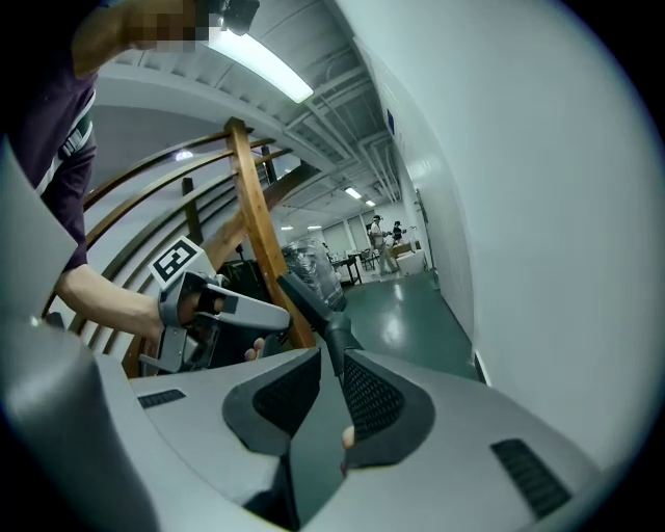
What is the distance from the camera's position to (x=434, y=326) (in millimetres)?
1144

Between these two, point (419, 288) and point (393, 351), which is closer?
point (393, 351)

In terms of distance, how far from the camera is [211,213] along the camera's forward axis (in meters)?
1.99

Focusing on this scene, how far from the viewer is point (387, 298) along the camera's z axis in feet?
7.32

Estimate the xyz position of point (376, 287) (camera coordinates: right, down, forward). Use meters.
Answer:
(0.888, 0.395, 3.016)

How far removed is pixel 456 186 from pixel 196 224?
273.7cm

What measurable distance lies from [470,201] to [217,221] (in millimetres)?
2875

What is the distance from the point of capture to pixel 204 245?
84.2 cm

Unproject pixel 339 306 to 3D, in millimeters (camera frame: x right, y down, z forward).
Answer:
(101, 547, 2166)

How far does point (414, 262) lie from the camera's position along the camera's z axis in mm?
3717

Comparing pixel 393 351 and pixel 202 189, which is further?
pixel 393 351

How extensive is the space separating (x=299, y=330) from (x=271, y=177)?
331.0 centimetres

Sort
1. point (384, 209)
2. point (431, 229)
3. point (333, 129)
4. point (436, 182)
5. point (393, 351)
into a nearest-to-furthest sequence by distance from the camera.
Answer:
point (436, 182) < point (393, 351) < point (431, 229) < point (333, 129) < point (384, 209)

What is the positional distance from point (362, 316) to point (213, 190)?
3.03m

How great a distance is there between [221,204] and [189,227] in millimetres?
713

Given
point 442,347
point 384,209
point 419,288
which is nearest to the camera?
point 442,347

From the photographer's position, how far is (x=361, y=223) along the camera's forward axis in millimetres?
4467

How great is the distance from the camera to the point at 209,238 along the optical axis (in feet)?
2.88

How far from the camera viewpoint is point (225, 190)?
2.25 metres

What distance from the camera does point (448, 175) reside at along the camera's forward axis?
0.56 m

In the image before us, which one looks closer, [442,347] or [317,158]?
[442,347]

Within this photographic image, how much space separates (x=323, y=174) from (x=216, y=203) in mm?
2065

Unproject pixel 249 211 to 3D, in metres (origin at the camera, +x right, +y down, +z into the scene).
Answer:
(-0.628, -0.429, 1.070)
